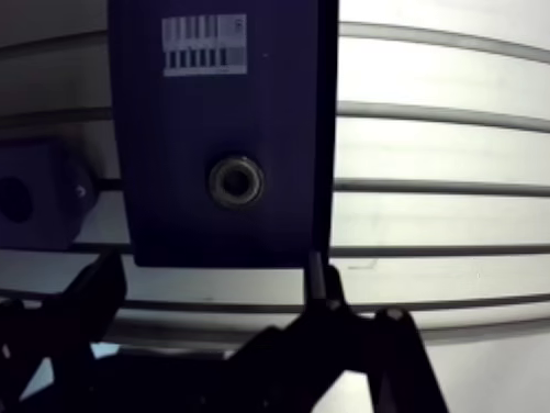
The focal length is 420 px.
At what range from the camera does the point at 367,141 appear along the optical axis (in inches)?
10.22

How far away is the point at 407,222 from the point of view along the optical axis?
281 millimetres

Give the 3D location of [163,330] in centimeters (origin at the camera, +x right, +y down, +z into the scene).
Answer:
(-9.2, 10.0, 32.4)

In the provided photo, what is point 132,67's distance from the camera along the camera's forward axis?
236 millimetres

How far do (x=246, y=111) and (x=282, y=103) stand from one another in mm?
22

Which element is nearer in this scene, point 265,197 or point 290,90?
point 290,90

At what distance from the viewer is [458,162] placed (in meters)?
0.263

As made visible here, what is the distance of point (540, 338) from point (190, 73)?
35.9 centimetres

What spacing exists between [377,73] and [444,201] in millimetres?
101

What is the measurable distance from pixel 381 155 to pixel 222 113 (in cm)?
10.3

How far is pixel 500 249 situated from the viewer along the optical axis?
293mm

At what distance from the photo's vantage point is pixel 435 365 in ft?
1.051

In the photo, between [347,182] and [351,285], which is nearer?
[347,182]

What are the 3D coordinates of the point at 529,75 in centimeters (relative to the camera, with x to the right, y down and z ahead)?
(17.1, -9.0, 23.6)

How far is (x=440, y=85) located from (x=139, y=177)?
0.660 feet

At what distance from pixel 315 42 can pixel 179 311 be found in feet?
0.719

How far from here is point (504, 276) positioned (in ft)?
0.982

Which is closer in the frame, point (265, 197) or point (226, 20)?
point (226, 20)

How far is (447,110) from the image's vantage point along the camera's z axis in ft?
0.829

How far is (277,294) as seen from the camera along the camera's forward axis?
30.6 cm

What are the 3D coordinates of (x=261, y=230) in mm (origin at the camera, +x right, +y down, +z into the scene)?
(-9, 15, 277)
